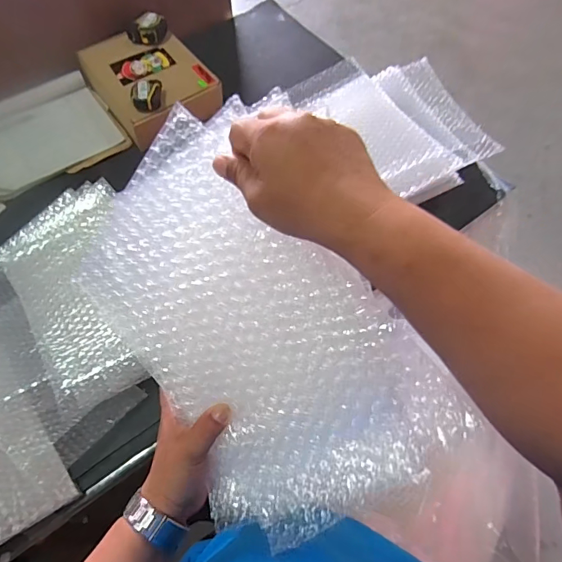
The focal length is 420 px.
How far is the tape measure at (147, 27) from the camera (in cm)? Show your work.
Endpoints: (126, 30), (168, 30)
Physical span ≈ 9.0 cm
Span in the image = 168 - 126 = 42 px
Depth = focal length · physical span / span in the image = 420 · 9.0 / 42 = 90.0 cm
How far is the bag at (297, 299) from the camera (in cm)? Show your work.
Endpoints: (171, 114), (426, 474)
Physical span ≈ 33.9 cm
Span in the image = √((426 - 171)² + (474 - 114)²) = 441 px
Depth = focal length · physical span / span in the image = 420 · 33.9 / 441 = 32.3 cm
